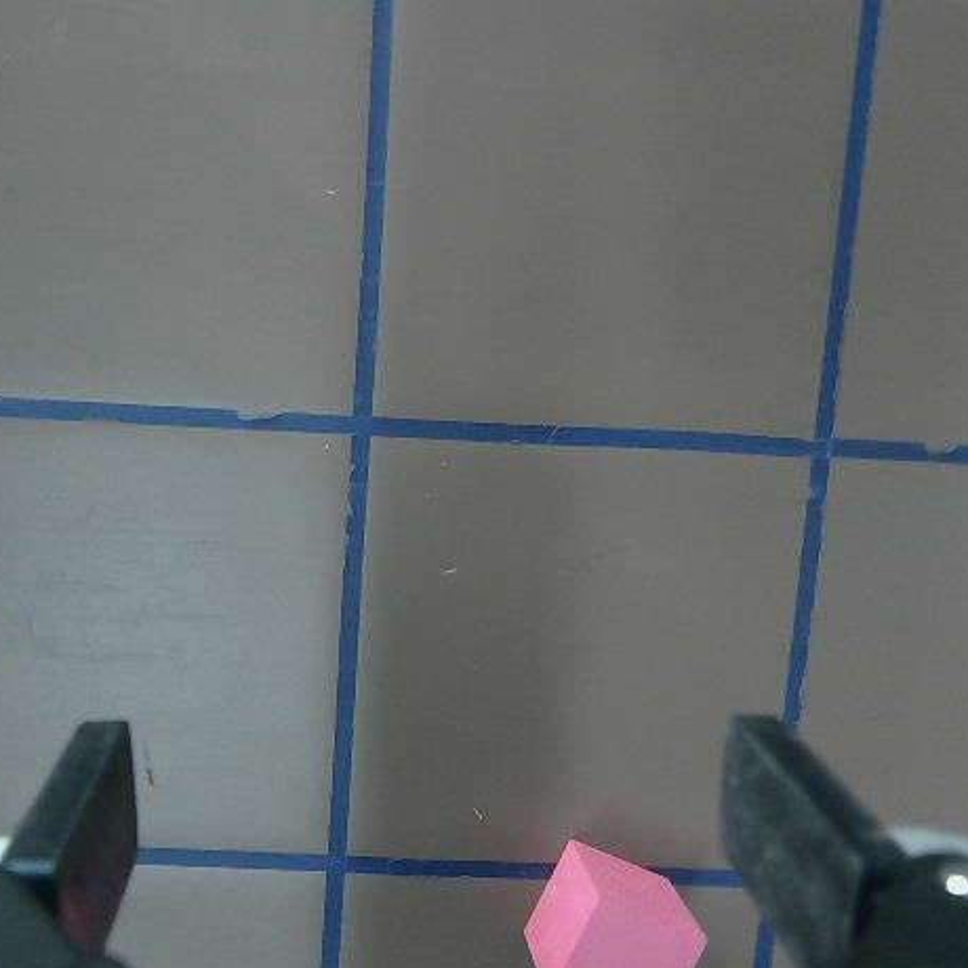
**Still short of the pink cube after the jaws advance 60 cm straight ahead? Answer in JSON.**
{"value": false}

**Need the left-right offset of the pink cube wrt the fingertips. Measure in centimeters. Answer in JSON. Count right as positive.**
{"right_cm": 10.8}

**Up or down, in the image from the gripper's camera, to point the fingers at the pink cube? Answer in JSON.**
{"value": "down"}

